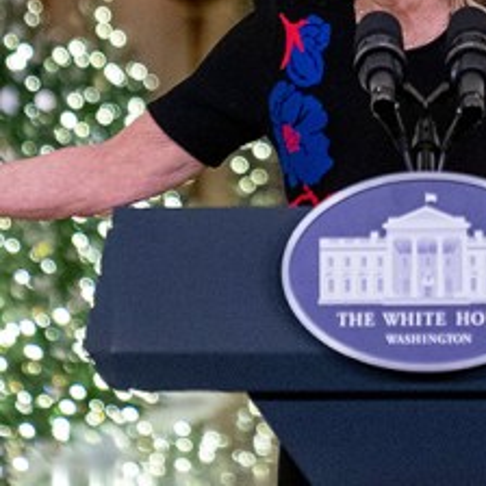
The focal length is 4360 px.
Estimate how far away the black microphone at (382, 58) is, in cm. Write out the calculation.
Edge pixels: (382, 12), (379, 118)
Physical size parallel to the image plane ≈ 10.7 cm
Apparent size = √((382 - 379)² + (118 - 12)²) = 106 px
Distance = focal length × physical size / apparent size = 4360 × 10.7 / 106 = 440.1 cm
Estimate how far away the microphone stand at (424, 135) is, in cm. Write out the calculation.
Edge pixels: (371, 109), (483, 109)
Physical size parallel to the image plane ≈ 11.2 cm
Apparent size = 483 - 371 = 112 px
Distance = focal length × physical size / apparent size = 4360 × 11.2 / 112 = 436.0 cm
